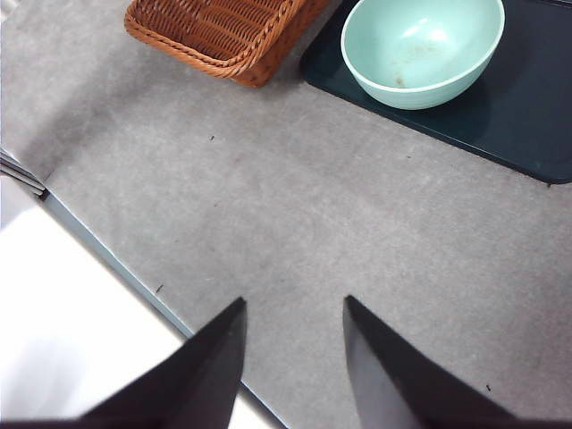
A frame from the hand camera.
Prompt: To slide the bowl at (420, 49) toward the centre of the photo, which side of it should you push on, left or right?
Response: right

Prompt: Would the bowl at (420, 49) be on the right or left hand side of a person facing the camera head-on?
Response: left

